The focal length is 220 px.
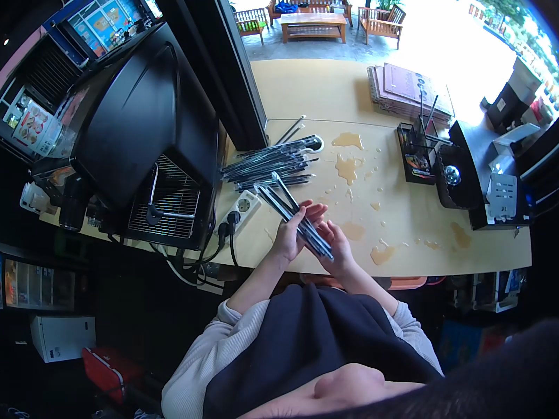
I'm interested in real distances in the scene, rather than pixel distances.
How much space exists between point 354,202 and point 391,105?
15.75 inches

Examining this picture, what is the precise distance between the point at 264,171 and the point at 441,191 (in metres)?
0.532

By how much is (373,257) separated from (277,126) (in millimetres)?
496

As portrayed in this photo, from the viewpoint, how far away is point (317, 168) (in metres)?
0.604

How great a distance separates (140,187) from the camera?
0.556 metres

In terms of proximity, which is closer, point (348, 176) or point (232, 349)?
point (232, 349)

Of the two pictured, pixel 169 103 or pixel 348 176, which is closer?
pixel 169 103

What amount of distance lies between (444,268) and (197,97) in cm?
78.6

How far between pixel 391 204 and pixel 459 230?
0.262 meters

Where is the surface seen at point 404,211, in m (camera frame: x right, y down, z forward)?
(0.362, 0.003, 0.544)

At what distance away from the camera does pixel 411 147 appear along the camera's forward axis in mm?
587

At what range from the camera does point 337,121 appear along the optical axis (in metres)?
0.649

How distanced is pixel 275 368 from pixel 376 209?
49.7 cm

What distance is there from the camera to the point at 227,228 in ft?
1.751

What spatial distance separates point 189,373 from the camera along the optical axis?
7.95 inches

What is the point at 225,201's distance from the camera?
0.608 meters

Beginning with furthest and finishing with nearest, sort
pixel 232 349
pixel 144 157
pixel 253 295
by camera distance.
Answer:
pixel 253 295
pixel 144 157
pixel 232 349

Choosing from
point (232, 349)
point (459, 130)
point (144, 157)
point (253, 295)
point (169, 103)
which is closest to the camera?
point (232, 349)

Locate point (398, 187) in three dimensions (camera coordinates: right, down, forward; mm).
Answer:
(353, -68, 567)

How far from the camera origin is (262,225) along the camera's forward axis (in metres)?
0.581

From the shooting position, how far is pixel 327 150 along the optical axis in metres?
0.622

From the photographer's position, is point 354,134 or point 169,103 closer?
point 169,103

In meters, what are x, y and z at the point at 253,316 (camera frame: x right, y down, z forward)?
(-0.037, 0.156, 0.283)
